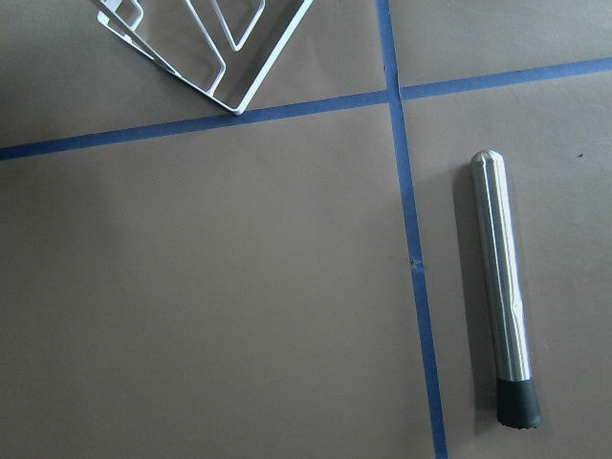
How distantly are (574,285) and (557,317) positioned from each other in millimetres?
28

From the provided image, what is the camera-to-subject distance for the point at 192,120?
352 mm

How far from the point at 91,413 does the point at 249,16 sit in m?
0.34

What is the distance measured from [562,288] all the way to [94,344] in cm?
37.5

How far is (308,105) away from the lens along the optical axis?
0.35 meters

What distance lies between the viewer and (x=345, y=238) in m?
0.35

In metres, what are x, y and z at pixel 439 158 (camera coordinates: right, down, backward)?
(0.103, -0.057, -0.346)

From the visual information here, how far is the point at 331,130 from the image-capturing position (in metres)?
0.35

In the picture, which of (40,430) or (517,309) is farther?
(40,430)

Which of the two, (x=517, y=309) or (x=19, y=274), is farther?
(x=19, y=274)

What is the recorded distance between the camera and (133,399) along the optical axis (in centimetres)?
36.0

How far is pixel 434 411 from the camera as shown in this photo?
13.88 inches

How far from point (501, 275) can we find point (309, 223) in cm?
14.9

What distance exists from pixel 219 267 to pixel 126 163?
0.11 meters

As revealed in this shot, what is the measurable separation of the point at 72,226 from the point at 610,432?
45.9 cm

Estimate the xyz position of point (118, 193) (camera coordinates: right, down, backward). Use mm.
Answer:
(-151, -31, -356)

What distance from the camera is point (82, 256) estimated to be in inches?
14.10

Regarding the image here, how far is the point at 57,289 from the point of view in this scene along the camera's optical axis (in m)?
0.36

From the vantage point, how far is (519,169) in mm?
345

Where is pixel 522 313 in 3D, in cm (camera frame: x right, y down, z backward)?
(16.1, 6.0, -33.1)
